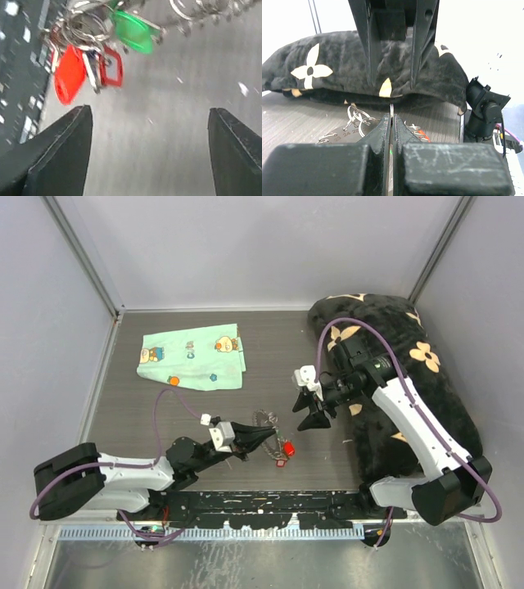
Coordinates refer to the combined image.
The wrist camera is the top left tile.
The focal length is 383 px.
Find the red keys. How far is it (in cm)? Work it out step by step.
Location: (71, 74)
Edges: (55, 69), (83, 83)
Size in pixels = sqrt((83 - 55)**2 + (83 - 69)**2) = 31 px
Physical size ~ 1.7 cm
Depth = focal length * physical size / size in pixels = 383 * 1.7 / 31 = 21.0 cm
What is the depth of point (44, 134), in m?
0.11
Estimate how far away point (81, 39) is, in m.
0.19
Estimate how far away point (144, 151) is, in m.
0.37
